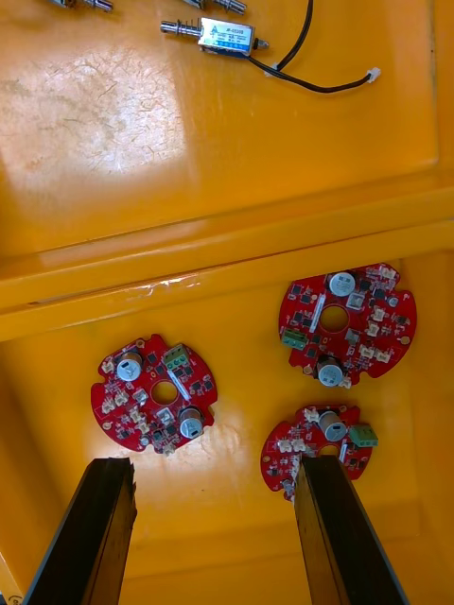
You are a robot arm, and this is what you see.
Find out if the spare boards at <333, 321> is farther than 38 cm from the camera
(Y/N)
N
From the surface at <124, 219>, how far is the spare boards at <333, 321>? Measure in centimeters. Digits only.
16.0
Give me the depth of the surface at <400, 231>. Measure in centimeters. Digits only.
18.3
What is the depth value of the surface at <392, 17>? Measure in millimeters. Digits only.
211
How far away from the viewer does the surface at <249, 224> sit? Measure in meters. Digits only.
0.197
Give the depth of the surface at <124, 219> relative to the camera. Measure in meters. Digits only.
0.248
